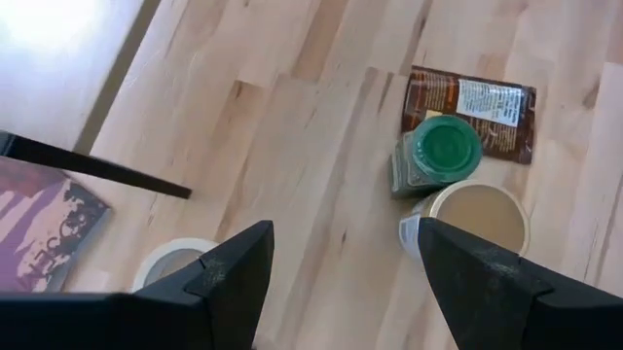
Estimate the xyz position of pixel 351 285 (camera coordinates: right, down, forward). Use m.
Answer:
(0.035, 0.099, 0.289)

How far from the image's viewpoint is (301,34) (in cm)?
34.1

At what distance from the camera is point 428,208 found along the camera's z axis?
0.19 metres

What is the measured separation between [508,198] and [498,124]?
0.483 feet

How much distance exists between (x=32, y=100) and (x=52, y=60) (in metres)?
0.03

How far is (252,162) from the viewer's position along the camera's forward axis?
318 millimetres

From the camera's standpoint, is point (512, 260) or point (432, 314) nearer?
point (512, 260)

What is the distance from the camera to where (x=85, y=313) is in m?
0.04

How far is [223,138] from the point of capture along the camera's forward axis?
0.33 m

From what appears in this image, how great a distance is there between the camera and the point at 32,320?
3.5 centimetres

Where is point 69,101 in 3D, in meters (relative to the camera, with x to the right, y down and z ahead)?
(-0.141, -0.044, 0.180)

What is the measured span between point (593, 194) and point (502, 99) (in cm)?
11.9

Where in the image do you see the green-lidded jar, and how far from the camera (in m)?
[443, 151], 0.197 m

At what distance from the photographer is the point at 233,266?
70mm

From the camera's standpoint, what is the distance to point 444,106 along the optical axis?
0.30 metres

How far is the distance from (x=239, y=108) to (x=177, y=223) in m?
0.13

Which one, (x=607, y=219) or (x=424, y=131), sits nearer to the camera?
(x=424, y=131)

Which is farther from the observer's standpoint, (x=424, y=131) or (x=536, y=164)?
(x=536, y=164)

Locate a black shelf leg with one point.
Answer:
(97, 166)
